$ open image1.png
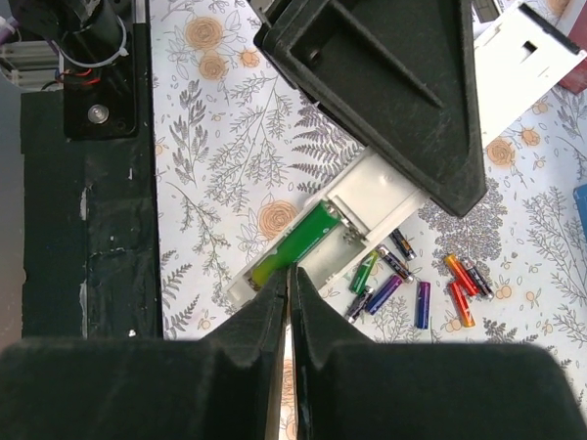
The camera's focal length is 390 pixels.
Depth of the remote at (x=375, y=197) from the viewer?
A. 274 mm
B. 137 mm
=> B.
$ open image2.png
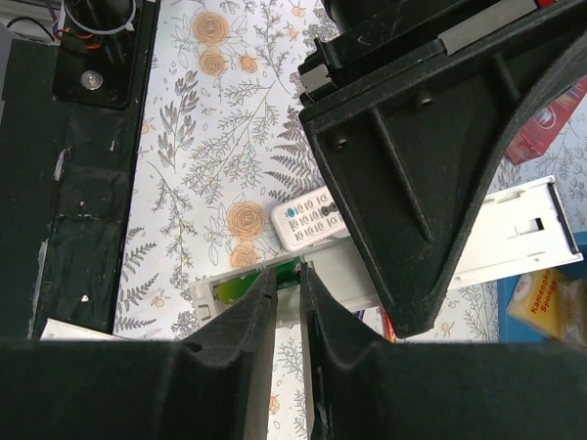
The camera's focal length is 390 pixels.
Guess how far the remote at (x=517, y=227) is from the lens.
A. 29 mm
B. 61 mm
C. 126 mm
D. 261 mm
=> C.
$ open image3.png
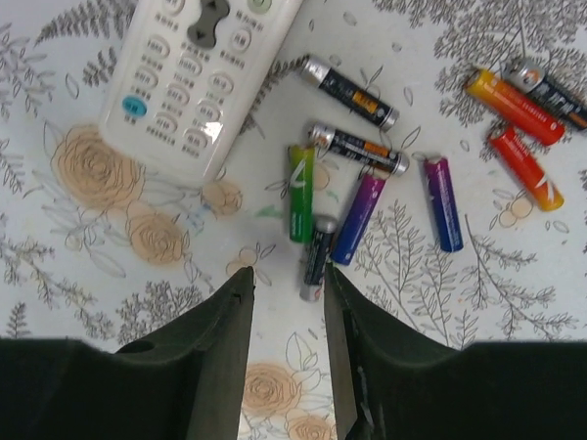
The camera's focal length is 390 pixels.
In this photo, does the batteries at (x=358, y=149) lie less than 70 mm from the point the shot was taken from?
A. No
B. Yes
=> A.
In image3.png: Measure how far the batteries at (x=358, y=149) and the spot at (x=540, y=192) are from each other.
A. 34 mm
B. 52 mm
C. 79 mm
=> C.
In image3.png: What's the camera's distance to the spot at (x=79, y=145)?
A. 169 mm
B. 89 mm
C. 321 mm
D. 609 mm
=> A.
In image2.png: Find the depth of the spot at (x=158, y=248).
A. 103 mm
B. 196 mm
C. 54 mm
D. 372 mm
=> D.
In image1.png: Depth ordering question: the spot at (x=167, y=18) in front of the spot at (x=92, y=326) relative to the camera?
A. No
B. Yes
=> A.
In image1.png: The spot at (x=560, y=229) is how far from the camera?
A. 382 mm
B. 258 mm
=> A.
